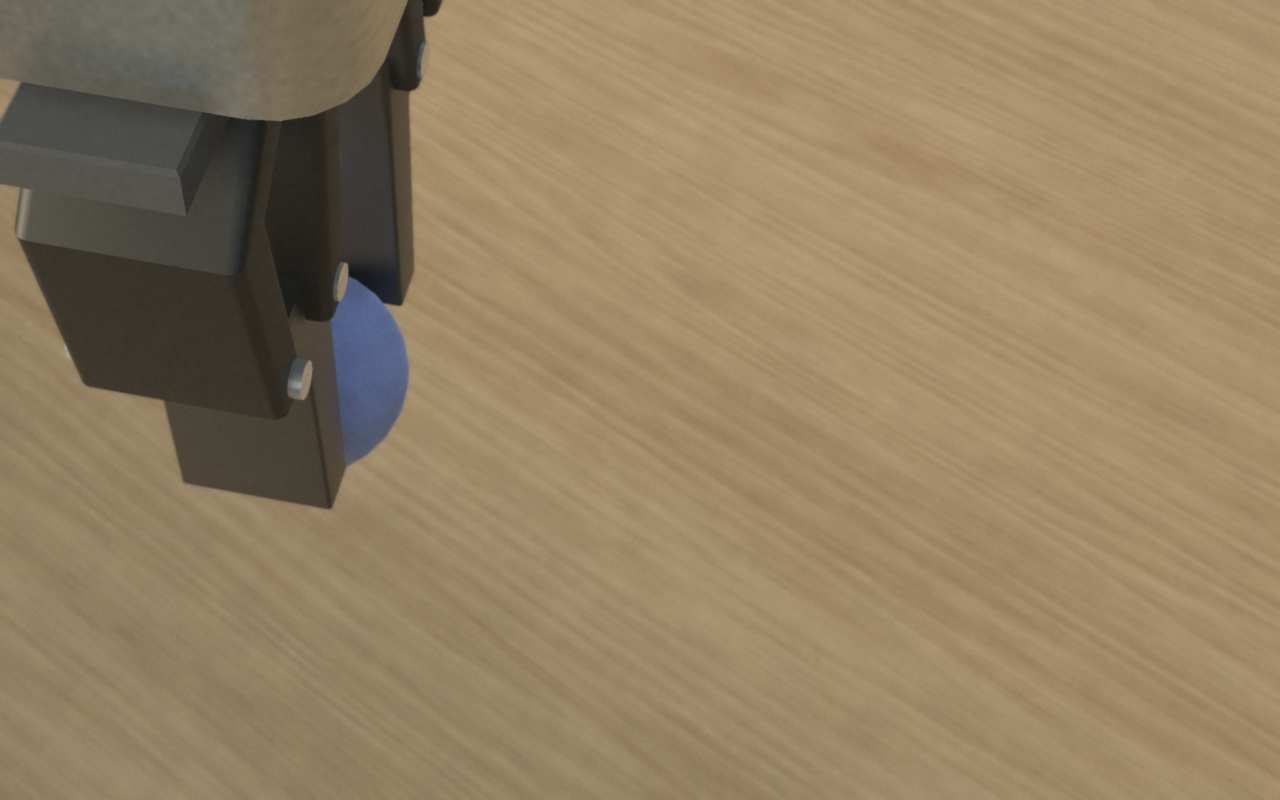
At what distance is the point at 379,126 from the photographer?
29.2 cm

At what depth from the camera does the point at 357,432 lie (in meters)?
0.302

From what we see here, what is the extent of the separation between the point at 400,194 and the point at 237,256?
79 mm

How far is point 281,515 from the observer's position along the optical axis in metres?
1.427

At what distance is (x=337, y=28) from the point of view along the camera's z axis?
208 millimetres

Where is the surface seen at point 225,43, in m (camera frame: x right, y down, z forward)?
(-0.037, -0.032, 0.206)

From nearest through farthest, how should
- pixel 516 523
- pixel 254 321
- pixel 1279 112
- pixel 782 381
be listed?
pixel 254 321
pixel 516 523
pixel 782 381
pixel 1279 112

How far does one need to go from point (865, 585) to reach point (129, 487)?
18.34 inches

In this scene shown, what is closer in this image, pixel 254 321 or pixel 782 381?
pixel 254 321

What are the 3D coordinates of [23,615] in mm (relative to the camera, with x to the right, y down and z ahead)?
(-367, 128, 1366)

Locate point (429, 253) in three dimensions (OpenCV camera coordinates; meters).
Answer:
(-0.149, -0.104, 1.619)

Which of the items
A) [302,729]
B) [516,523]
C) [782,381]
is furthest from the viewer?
[782,381]

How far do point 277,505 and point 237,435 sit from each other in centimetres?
116.3

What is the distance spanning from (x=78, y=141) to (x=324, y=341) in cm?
6.7

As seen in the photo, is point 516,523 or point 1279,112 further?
point 1279,112

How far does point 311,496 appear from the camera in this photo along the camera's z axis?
294mm

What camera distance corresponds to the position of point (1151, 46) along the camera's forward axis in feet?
5.942

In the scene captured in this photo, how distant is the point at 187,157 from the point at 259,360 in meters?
0.036

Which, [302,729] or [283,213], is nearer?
[283,213]

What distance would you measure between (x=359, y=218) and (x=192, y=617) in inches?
43.06

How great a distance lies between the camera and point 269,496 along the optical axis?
11.67 inches

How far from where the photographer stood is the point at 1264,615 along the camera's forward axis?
1.364 meters

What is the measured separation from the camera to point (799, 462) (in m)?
1.462
